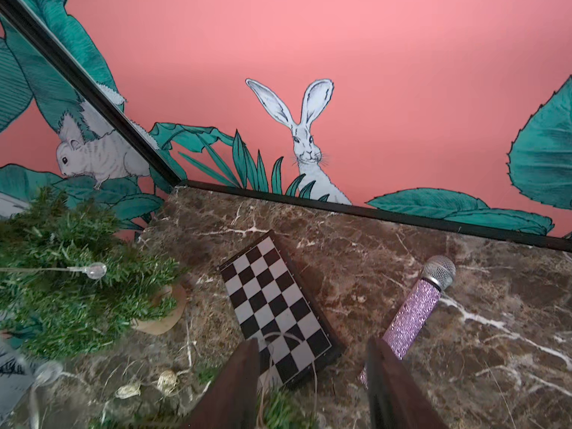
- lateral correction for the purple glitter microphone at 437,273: right
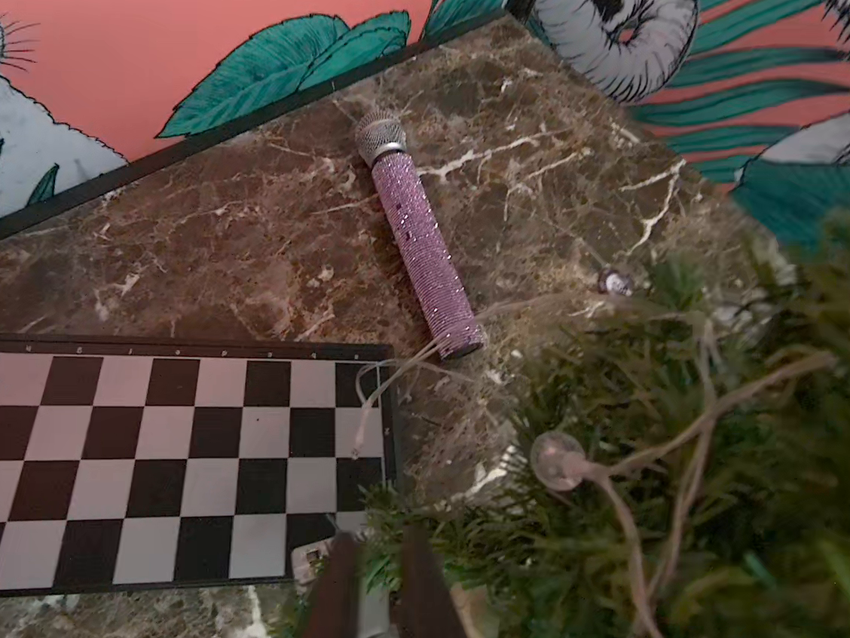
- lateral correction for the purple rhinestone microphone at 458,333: right
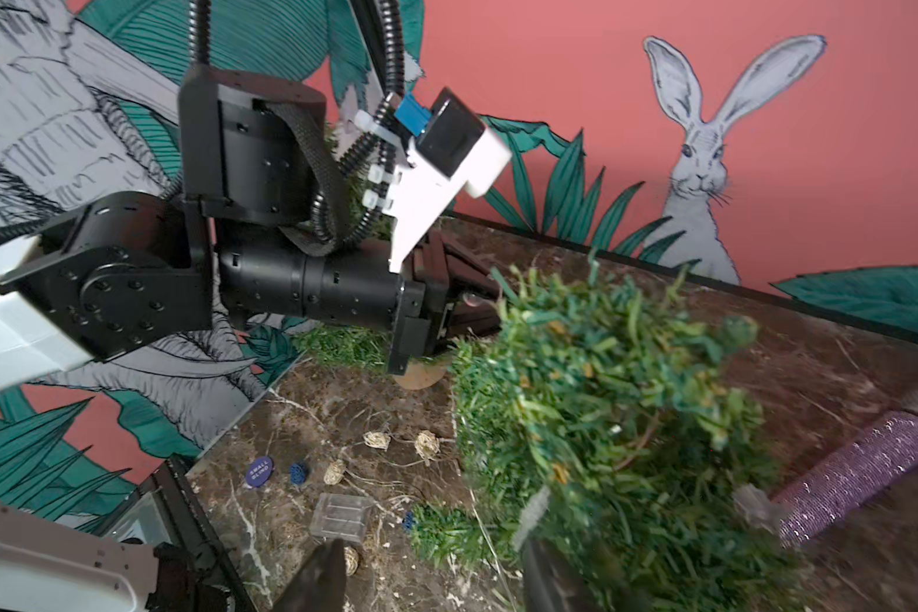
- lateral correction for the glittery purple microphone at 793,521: right
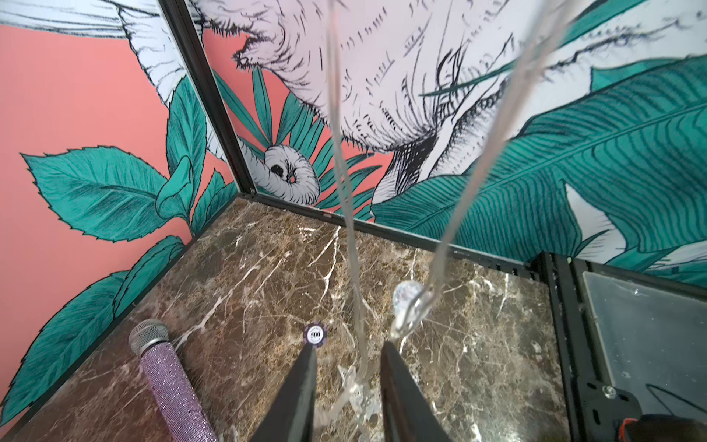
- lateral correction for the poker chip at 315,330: left
